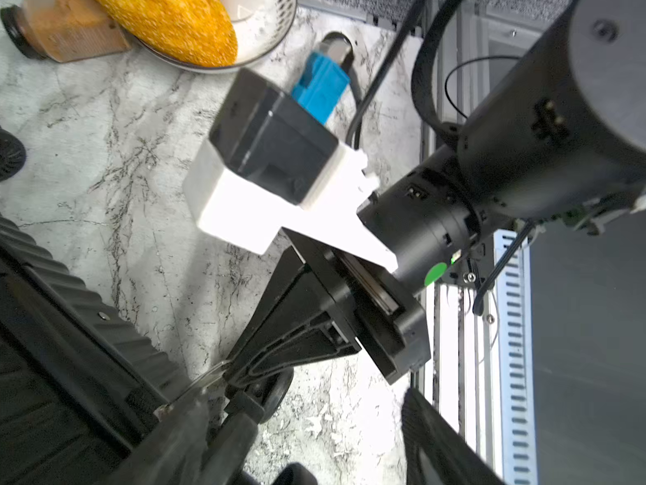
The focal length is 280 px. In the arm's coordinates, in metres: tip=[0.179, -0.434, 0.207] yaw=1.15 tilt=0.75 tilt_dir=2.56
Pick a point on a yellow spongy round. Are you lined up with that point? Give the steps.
Yellow spongy round: pixel (182, 23)
Where the gripper would land if lowered straight down: (282, 374)
Offset right in the picture ≈ -0.095 m
Offset up in the picture ≈ 0.286 m
Picture right, in the arm's axes = (cos(yaw), sin(yaw)) = (cos(1.15), sin(1.15)) = (0.408, 0.913)
Picture up, in the arm's axes = (-sin(yaw), cos(yaw)) = (-0.913, 0.408)
Move = offset right × picture right + offset up × picture up = -0.095 × (0.408, 0.913) + 0.286 × (-0.913, 0.408) = (-0.300, 0.030) m
Target = tip + move = (0.179, -0.434) + (-0.300, 0.030) = (-0.121, -0.404) m
Distance to move = √((-0.300)² + 0.030²) = 0.301 m
Lined up (within 0.02 m)? 0.301 ≥ 0.02, so no
